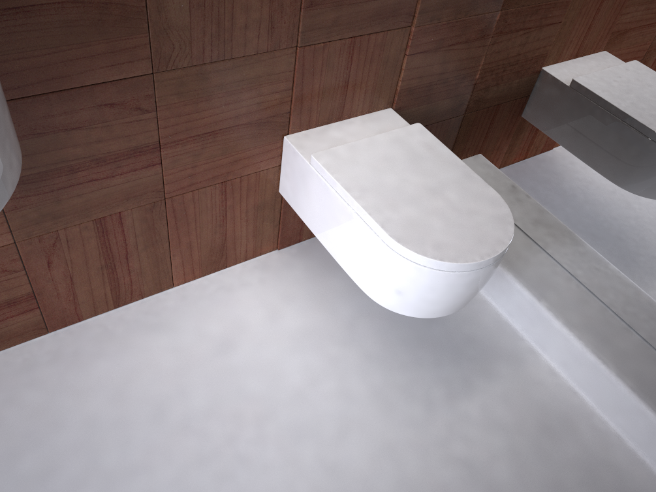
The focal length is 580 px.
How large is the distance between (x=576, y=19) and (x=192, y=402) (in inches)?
49.2

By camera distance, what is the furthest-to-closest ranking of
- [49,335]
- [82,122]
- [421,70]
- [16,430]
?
[421,70] → [49,335] → [16,430] → [82,122]

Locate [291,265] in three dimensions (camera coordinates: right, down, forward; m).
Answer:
(-0.10, 0.06, 1.65)

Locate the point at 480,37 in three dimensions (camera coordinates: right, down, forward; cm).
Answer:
(40, -55, 153)

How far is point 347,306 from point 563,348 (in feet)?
1.86

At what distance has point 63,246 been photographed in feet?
4.09

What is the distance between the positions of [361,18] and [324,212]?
44cm

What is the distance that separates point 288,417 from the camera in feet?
4.37

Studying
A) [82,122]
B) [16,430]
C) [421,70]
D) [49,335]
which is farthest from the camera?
[421,70]

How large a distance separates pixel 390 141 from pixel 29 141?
30.3 inches

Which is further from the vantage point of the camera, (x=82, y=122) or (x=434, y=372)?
(x=434, y=372)

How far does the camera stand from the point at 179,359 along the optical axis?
1399 mm

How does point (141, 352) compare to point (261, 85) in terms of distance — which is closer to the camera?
point (261, 85)

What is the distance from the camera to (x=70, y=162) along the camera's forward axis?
1118 mm

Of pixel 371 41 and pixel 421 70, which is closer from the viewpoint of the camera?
pixel 371 41

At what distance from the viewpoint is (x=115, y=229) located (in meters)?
1.30

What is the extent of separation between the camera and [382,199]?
4.04 ft

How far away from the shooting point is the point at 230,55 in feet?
3.80

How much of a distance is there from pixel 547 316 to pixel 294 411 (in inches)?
27.2

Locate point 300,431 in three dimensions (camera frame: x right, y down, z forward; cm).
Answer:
(-6, 42, 131)

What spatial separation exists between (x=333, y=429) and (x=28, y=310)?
74 centimetres

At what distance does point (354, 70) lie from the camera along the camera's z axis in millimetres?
1369

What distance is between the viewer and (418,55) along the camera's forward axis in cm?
145
